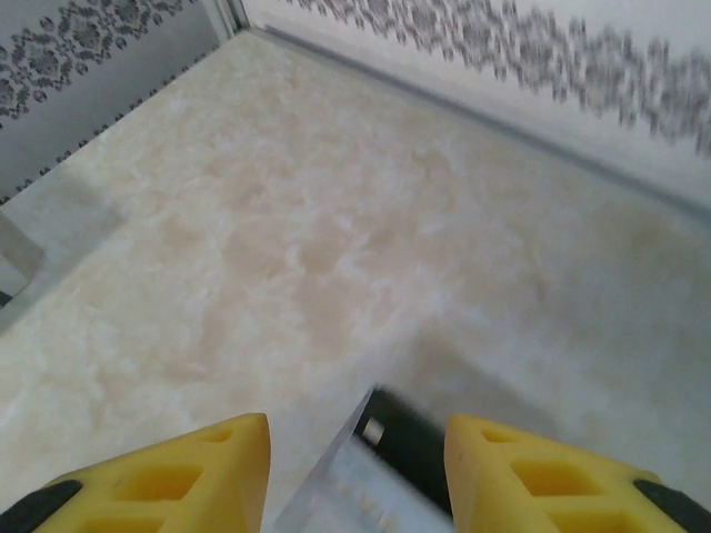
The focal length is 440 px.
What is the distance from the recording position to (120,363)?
36.4 cm

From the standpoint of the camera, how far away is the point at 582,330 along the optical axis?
1.039ft

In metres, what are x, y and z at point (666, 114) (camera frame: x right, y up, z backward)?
(0.239, 0.121, -0.333)

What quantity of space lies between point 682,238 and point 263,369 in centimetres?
34.5

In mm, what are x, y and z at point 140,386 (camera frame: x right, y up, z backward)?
(-174, -93, -350)

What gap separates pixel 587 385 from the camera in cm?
29.7

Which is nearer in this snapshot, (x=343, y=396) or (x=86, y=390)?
(x=343, y=396)

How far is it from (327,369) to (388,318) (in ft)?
0.20

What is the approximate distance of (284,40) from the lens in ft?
1.91

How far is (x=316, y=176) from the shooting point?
437mm

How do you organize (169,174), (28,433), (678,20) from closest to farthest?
1. (678,20)
2. (28,433)
3. (169,174)

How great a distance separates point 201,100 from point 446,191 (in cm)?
33.2

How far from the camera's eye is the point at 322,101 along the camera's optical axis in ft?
1.62

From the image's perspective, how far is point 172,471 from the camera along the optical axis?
0.07m

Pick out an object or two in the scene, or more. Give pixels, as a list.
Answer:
- clear plastic case [407, 444]

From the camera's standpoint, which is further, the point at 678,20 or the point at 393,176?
the point at 393,176

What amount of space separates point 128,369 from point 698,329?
17.14 inches

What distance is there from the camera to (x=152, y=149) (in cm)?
50.0
